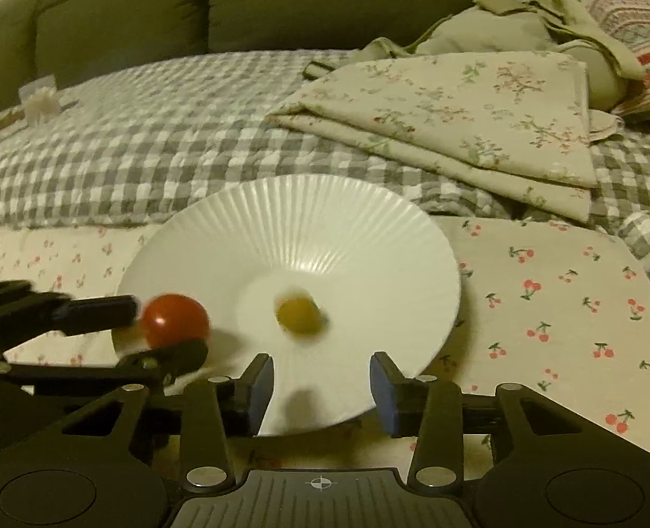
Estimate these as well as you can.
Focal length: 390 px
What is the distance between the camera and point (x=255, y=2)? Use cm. 67
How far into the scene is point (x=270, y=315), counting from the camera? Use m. 0.26
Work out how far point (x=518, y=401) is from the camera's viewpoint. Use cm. 8
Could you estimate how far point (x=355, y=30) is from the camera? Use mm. 645
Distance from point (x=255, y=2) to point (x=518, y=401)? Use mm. 845
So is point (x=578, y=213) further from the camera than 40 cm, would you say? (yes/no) no
